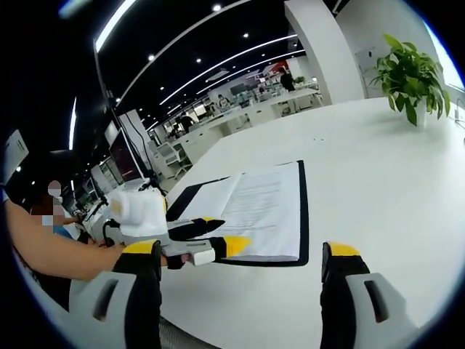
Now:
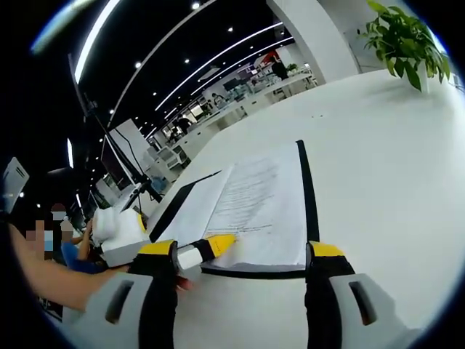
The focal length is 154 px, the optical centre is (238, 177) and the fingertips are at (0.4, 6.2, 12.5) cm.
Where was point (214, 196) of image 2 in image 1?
[223, 199]
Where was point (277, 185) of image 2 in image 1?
[279, 197]
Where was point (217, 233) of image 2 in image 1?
[227, 229]
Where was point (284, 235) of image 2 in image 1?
[284, 235]
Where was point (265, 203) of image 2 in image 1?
[269, 210]
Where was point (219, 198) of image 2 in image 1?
[228, 201]
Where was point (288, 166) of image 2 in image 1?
[289, 182]
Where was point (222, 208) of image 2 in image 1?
[231, 210]
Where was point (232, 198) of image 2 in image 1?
[240, 202]
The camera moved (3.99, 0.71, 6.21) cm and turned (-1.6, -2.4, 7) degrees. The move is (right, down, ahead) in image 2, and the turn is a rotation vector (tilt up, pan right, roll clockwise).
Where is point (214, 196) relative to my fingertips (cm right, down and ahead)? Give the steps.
In image 1: (223, 199)
Lens distortion: small
With the camera's turn undone = (223, 199) rotated by (1.6, 2.4, -7) degrees = (232, 196)
Disparity in x = 232 - 214 = 18 px
Pixels from centre = 232 - 238 = -6 px
Depth = (focal length × move right - pixels from centre × move ahead) / disparity = (154 × 3.99 - (-6) × 6.21) / 18 = (614.46 - (-37.26)) / 18 = 651.72 / 18 = 36.2 cm
Right of the camera ≈ -5.8 cm
Down from the camera ≈ 4.5 cm
From the fingertips = (right, down, depth) - fingertips = (-5.8, 4.5, 36.2) - (0.4, 6.2, 12.5) = (-6.2, -1.7, 23.7) cm
Between the fingers? no
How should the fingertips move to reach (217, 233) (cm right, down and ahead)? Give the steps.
In image 1: (227, 229)
Lens distortion: small
With the camera's turn undone = (227, 229) rotated by (1.6, 2.4, -7) degrees = (240, 225)
Disparity in x = 240 - 217 = 23 px
Pixels from centre = 240 - 238 = 2 px
Depth = (focal length × move right - pixels from centre × move ahead) / disparity = (154 × 3.99 - 2 × 6.21) / 23 = (614.46 - 12.42) / 23 = 602.04 / 23 = 26.2 cm
Right of the camera ≈ -3.8 cm
Down from the camera ≈ 9.9 cm
From the fingertips = (right, down, depth) - fingertips = (-3.8, 9.9, 26.2) - (0.4, 6.2, 12.5) = (-4.2, 3.7, 13.7) cm
Between the fingers? no
